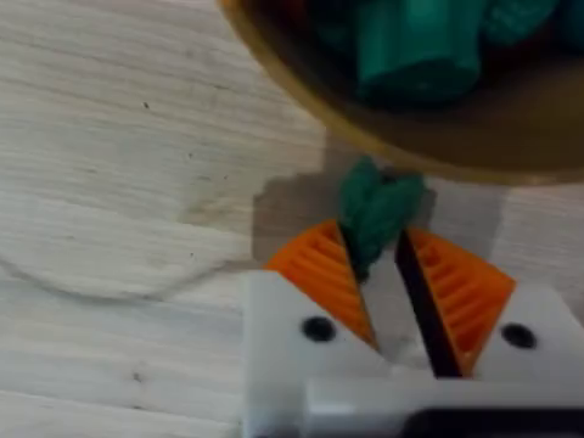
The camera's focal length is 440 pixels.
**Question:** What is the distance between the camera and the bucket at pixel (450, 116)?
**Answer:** ~4.6 inches

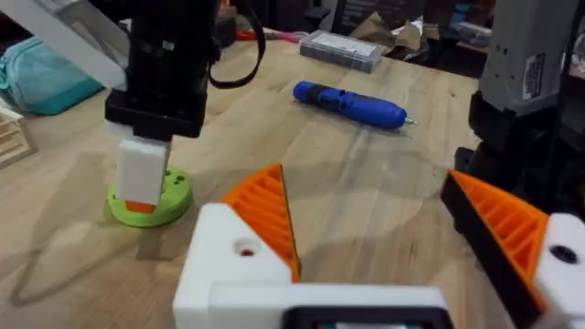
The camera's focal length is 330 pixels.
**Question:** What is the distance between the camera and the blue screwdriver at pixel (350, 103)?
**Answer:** ~22.5 inches

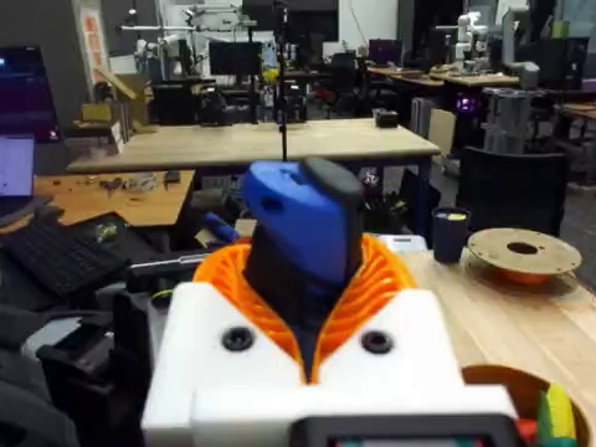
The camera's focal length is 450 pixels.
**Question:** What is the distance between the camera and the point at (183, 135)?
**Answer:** ~123.2 inches

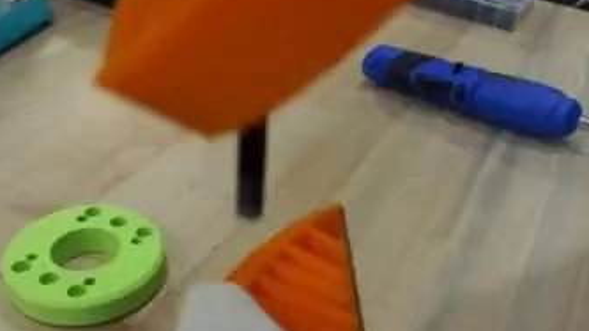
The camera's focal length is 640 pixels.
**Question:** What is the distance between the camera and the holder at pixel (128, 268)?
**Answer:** ~14.7 inches

